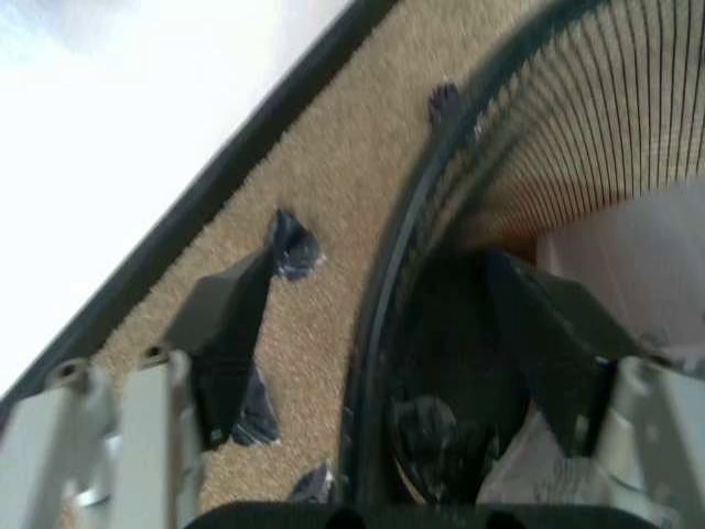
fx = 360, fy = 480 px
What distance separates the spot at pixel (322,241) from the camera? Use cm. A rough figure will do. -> About 36 centimetres
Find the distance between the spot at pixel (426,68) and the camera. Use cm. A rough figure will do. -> About 38 centimetres
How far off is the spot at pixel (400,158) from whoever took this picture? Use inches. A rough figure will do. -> About 15 inches
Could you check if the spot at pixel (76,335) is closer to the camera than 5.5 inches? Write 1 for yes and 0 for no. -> 0
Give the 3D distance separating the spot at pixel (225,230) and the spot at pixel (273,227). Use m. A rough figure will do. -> About 0.05 metres
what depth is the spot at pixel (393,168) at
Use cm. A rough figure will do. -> About 37 centimetres
